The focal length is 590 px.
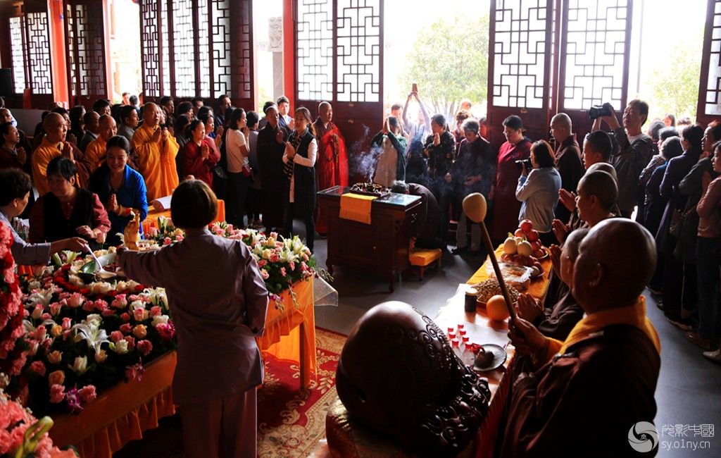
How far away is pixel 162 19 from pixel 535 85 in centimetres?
671

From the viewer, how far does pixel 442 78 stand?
13664 millimetres

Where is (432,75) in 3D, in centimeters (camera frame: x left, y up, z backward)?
(-168, 358, -1376)

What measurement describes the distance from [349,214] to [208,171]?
2.16 m

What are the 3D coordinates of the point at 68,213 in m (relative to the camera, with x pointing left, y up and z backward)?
(1.84, 0.10, -3.73)

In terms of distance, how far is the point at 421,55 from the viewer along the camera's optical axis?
13.7m

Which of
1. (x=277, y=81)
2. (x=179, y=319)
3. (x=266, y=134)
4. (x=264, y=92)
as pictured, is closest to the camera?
(x=179, y=319)

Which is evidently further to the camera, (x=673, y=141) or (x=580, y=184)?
(x=673, y=141)

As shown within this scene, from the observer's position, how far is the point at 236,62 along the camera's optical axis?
31.8 ft

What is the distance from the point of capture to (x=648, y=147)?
565 centimetres

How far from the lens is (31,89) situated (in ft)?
43.5

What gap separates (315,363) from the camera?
13.0 feet

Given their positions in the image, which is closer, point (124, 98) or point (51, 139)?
point (51, 139)

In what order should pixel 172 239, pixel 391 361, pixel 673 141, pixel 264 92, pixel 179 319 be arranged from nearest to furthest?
pixel 391 361
pixel 179 319
pixel 172 239
pixel 673 141
pixel 264 92

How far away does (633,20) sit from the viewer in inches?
258

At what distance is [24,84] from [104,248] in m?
11.7

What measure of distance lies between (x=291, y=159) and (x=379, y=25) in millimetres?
2402

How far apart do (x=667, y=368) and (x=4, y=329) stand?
415 cm

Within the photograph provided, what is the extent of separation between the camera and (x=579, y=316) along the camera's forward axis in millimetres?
2312

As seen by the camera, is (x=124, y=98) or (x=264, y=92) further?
(x=264, y=92)

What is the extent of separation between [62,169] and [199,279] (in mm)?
1825

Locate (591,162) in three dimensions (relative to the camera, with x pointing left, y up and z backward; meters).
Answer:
(-1.59, 0.46, -4.08)

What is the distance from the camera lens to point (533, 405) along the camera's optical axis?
1.65 metres
